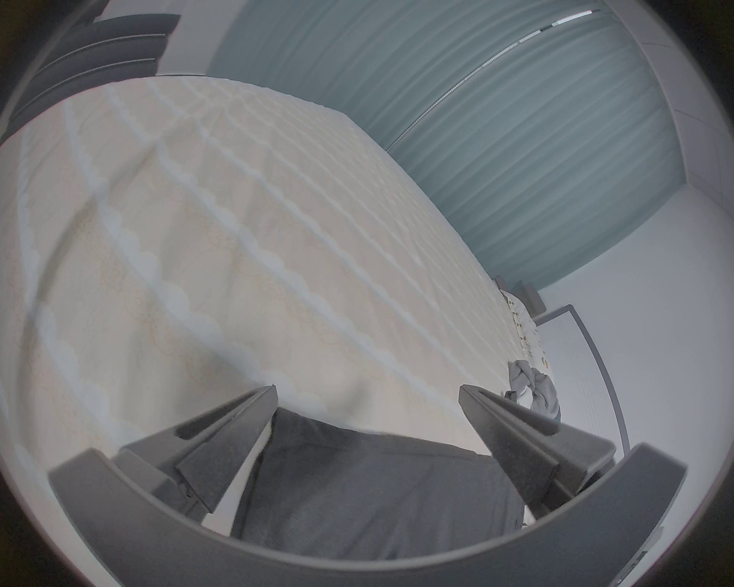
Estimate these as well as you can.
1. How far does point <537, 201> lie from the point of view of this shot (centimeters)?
Somewhere near 106.3 cm.
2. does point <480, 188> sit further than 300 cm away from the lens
No
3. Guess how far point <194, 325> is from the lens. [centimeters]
Somewhere near 9.7 cm.
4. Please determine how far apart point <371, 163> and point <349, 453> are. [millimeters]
I get 653 mm.
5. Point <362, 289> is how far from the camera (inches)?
Looks like 8.7 in.
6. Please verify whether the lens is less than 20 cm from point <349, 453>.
Yes
